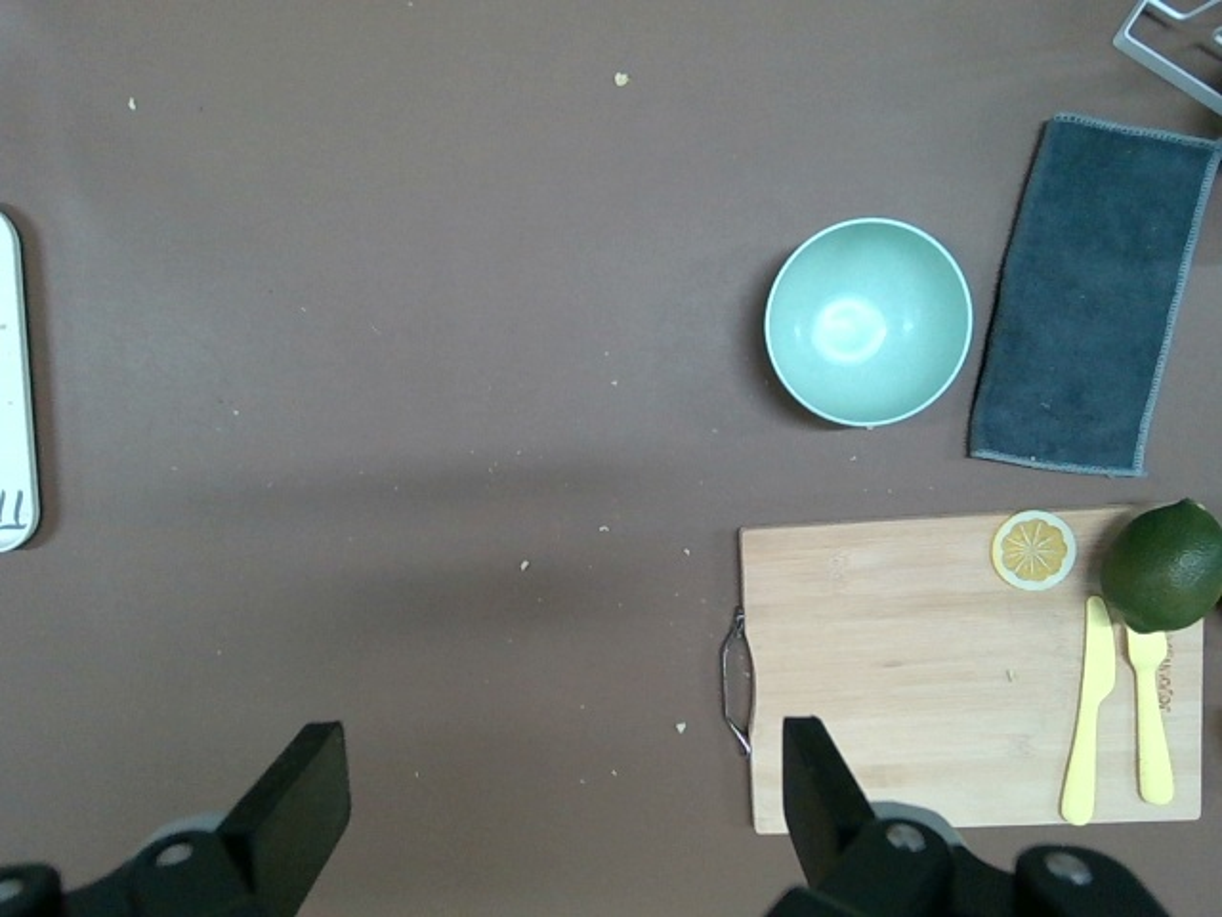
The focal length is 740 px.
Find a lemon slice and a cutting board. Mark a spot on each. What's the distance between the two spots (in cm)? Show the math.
Lemon slice: pixel (1033, 543), depth ≈ 52.2 cm
Cutting board: pixel (940, 673), depth ≈ 53.7 cm
Difference in the image plane ≈ 11.4 cm
Depth difference = 53.7 − 52.2 = 1.5 cm
Distance = √(difference in the image plane² + depth difference²) = √(11.4² + 1.5²) = 11.5 cm
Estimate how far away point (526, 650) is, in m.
0.564
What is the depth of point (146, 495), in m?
0.566
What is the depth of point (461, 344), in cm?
54.2
